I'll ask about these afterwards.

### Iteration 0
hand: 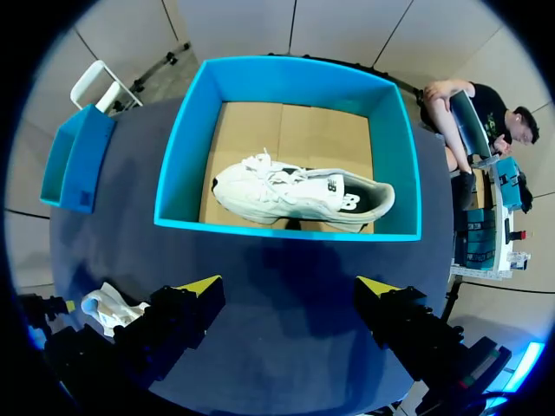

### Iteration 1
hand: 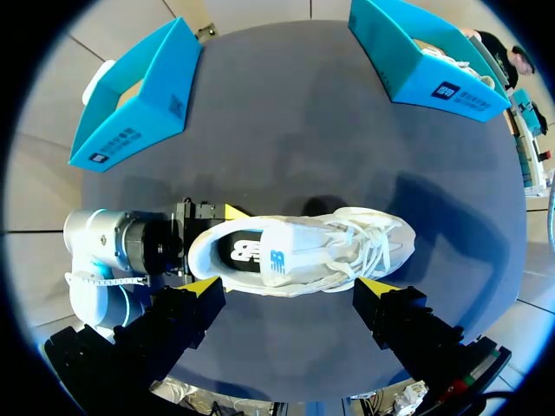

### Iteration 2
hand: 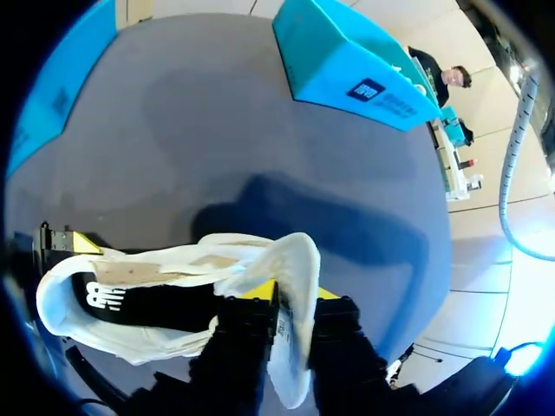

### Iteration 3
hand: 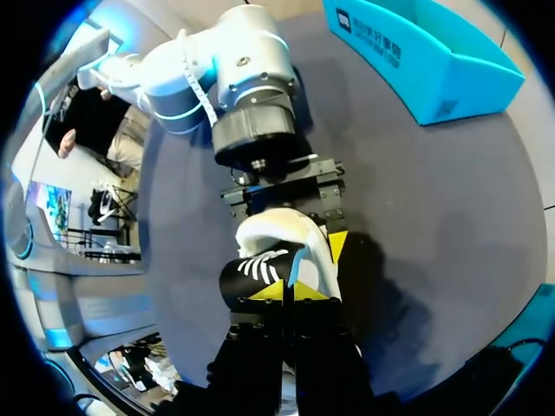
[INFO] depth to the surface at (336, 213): 17.6 cm
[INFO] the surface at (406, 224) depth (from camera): 19.3 cm
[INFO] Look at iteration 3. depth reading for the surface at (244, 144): 11.0 cm
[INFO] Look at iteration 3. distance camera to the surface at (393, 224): 19.8 cm
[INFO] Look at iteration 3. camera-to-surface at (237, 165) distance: 13.9 cm
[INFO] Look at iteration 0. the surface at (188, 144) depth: 24.9 cm
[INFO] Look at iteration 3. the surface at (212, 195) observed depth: 28.8 cm
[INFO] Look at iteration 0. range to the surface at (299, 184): 24.9 cm
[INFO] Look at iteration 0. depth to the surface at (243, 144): 34.8 cm
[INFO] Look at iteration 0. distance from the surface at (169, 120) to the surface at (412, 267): 70.7 cm
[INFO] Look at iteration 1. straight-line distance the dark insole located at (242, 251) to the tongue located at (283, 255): 7.7 cm
